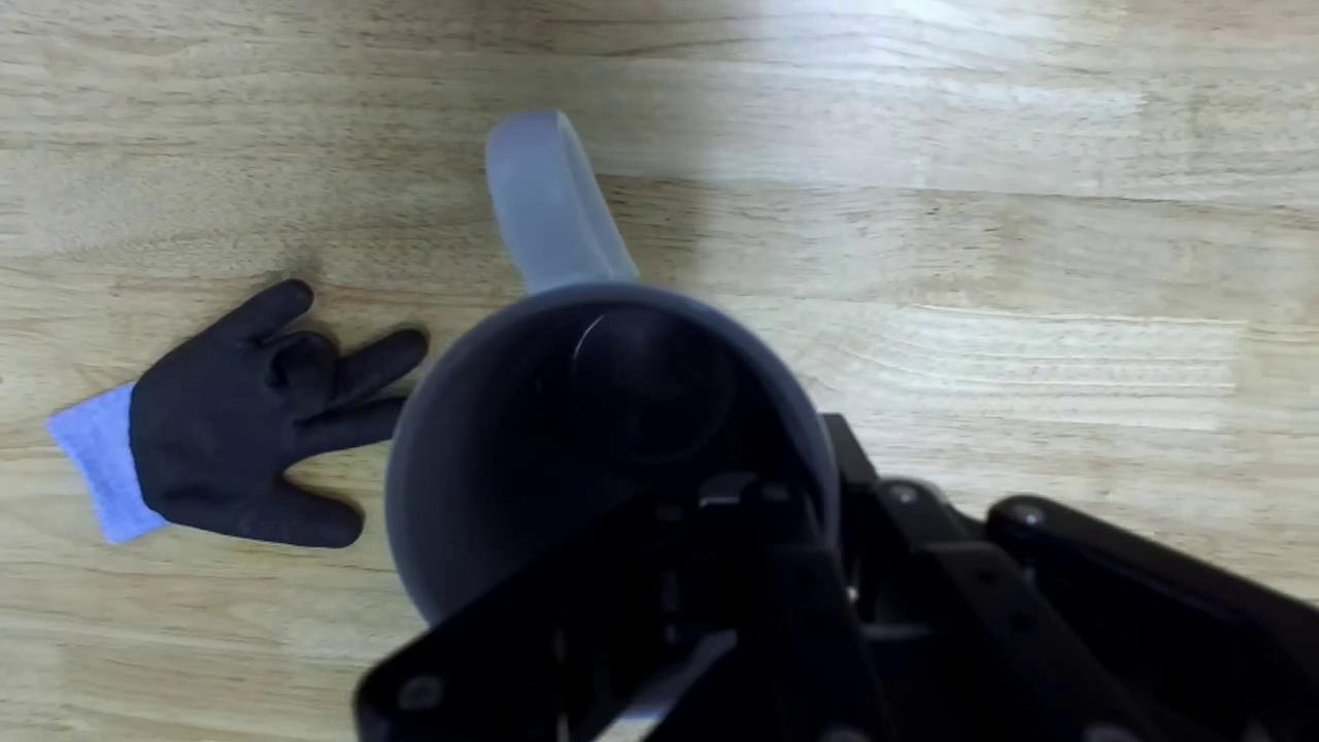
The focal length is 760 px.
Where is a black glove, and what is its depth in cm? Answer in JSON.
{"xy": [221, 443], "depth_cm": 36.0}
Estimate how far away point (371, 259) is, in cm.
35.6
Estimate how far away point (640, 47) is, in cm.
33.3
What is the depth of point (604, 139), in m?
0.341
